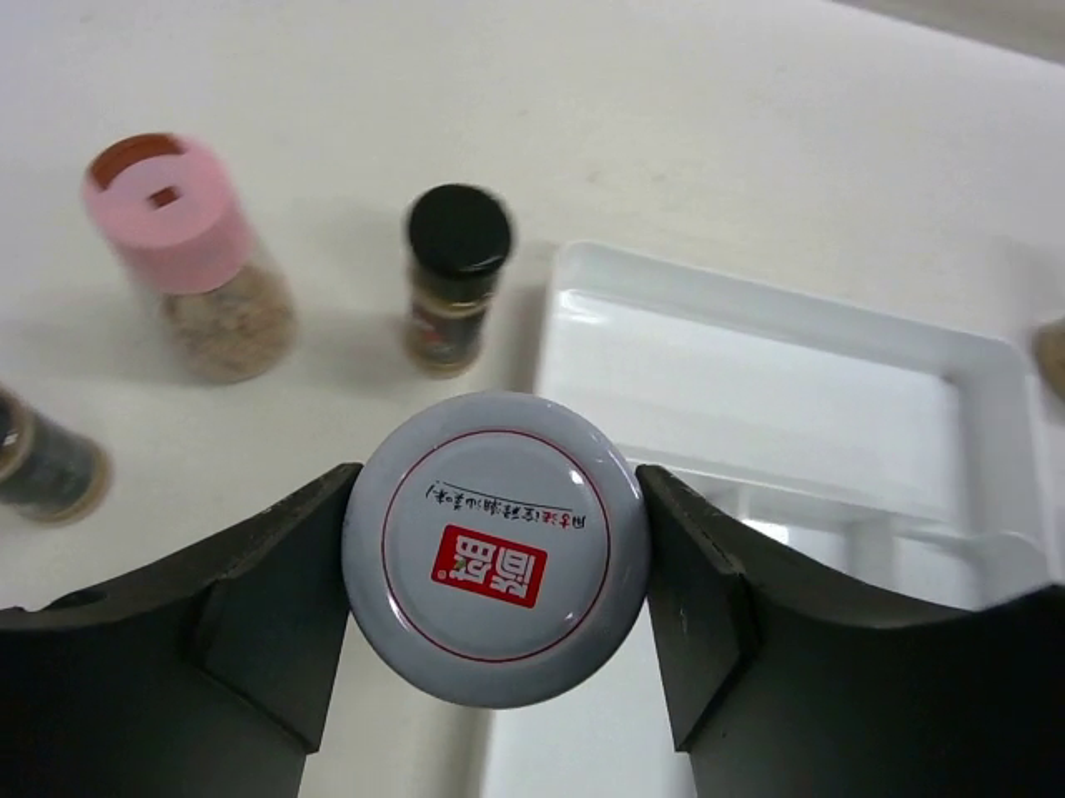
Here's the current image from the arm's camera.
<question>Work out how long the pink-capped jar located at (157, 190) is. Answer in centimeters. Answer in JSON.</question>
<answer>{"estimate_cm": 11.6}</answer>
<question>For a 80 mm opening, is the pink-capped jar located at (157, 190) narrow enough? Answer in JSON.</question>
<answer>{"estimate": true}</answer>
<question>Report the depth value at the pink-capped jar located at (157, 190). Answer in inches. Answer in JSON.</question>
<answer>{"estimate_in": 8.6}</answer>
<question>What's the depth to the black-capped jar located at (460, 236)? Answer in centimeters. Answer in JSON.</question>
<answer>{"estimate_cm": 23.8}</answer>
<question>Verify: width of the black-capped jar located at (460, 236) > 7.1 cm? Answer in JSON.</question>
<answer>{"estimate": false}</answer>
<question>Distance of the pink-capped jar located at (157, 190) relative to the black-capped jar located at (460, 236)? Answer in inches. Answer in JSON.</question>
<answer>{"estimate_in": 4.1}</answer>
